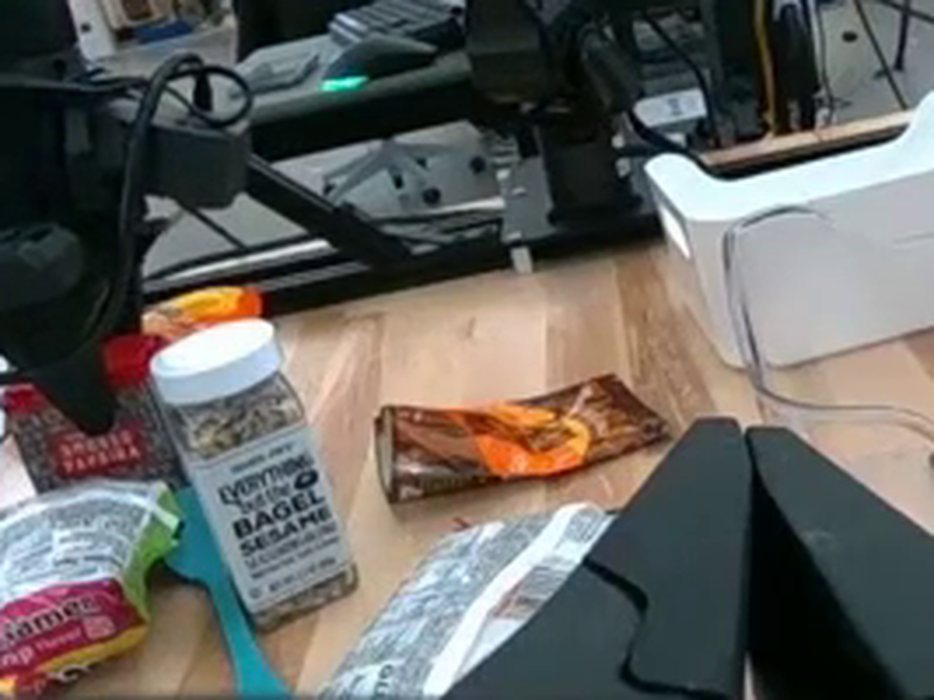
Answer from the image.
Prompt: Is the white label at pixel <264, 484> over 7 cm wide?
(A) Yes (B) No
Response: (B) No

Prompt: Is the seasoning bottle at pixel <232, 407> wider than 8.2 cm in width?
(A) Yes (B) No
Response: (B) No

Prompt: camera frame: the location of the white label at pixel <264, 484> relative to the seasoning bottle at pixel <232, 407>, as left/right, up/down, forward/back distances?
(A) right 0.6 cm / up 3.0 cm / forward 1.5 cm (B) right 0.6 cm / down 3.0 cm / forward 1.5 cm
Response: (B) right 0.6 cm / down 3.0 cm / forward 1.5 cm

